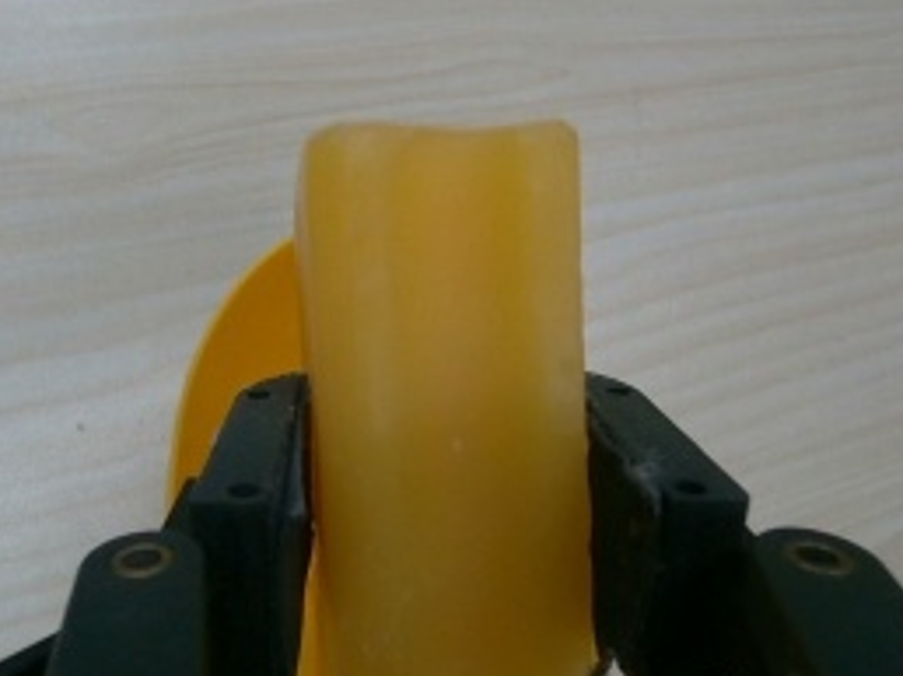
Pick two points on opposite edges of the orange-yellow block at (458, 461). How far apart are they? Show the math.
Actual size ≈ 2.9 cm
Edge pixels: (318, 465), (584, 459)
Apparent size = √((584 − 318)² + (465 − 459)²) = 266 px
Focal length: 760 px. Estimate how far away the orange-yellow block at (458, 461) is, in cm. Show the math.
Depth = focal length × actual size ÷ apparent size = 760 × 2.9 ÷ 266 = 8.3 cm
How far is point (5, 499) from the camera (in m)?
0.169
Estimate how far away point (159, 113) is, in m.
0.203
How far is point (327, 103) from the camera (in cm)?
21.6
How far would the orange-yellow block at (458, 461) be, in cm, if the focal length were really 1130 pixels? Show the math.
Depth = focal length × actual size ÷ apparent size = 1130 × 2.9 ÷ 266 = 12.3 cm
